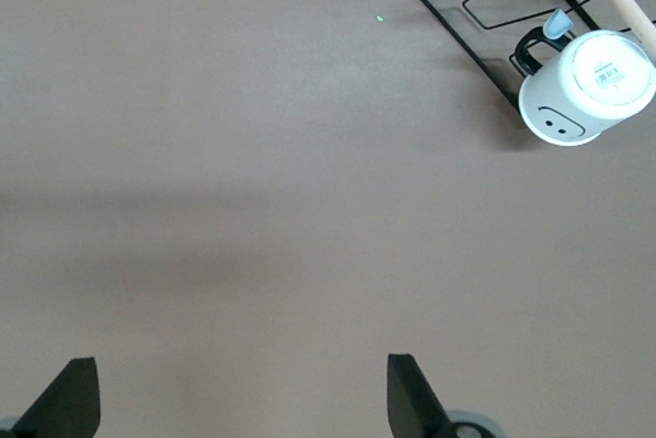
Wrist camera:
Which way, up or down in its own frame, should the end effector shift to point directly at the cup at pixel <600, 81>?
Move up.

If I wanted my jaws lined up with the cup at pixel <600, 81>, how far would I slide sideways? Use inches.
Probably 12.1 inches right.

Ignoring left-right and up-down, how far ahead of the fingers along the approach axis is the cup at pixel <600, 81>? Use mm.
Estimated 288 millimeters.

